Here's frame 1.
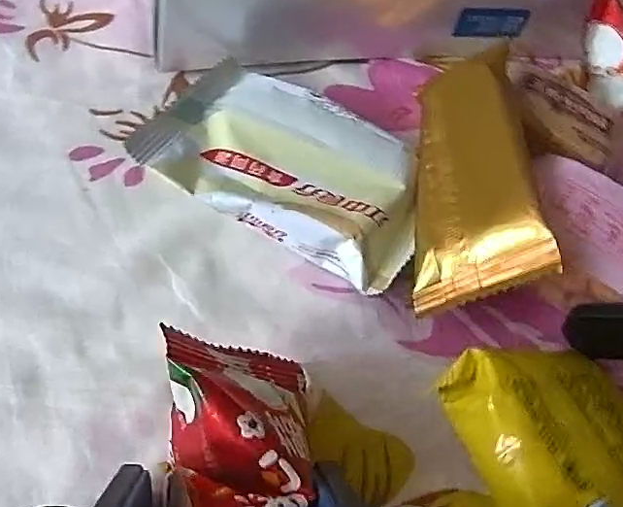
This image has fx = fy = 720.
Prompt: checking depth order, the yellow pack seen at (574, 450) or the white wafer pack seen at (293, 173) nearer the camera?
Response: The yellow pack.

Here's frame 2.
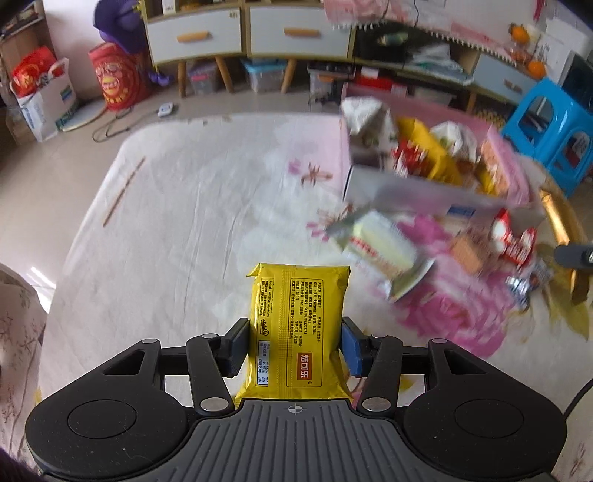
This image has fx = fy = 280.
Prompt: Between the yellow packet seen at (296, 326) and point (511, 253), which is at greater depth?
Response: Point (511, 253).

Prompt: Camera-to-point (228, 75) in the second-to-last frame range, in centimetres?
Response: 23.3 centimeters.

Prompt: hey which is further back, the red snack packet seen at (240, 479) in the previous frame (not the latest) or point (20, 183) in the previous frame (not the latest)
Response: Point (20, 183) in the previous frame (not the latest).

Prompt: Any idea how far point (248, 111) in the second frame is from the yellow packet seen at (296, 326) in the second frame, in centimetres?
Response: 99.3 centimeters.

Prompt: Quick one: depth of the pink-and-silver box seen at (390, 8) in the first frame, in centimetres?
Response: 24.3 centimeters.

